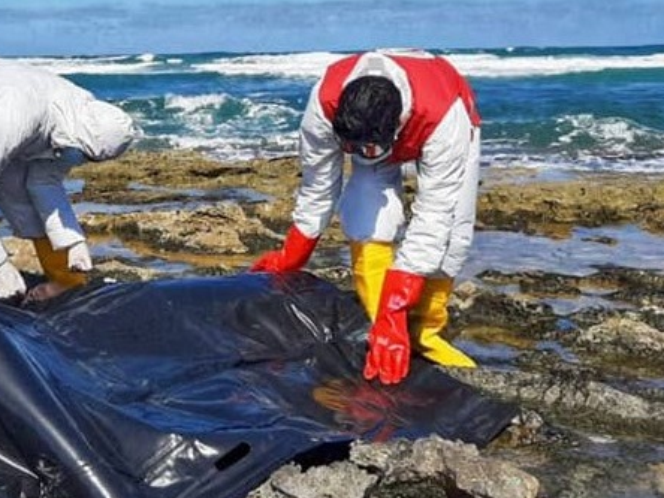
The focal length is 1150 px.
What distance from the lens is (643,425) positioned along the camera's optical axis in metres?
4.55

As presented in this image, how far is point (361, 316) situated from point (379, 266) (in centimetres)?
22

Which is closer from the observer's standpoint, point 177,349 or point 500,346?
point 177,349

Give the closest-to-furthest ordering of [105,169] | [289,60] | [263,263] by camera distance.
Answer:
1. [263,263]
2. [105,169]
3. [289,60]

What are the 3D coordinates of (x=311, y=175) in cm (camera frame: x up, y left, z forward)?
(31, 9, 487)

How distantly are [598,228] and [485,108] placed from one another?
15281 mm

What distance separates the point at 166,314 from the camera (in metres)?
4.42

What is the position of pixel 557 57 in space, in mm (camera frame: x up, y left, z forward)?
(7353, -8529, 45428)

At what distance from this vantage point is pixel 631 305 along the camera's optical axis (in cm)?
675

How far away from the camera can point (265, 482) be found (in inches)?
135

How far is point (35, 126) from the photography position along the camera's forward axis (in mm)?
4811

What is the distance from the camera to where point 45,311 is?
4.28 metres

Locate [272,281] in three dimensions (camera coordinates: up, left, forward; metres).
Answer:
(-0.14, 0.25, 4.81)

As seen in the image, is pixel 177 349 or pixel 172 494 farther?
pixel 177 349

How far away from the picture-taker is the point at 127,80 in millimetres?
39427

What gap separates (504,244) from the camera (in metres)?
8.70

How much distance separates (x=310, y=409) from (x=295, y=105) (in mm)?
21400

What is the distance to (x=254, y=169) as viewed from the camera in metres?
13.3

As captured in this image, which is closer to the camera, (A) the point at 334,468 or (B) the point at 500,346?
(A) the point at 334,468

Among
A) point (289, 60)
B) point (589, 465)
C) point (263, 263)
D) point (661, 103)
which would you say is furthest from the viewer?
point (289, 60)

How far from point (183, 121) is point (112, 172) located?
10.9m

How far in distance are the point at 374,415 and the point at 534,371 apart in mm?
1341

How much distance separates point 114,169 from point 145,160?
1.13 metres
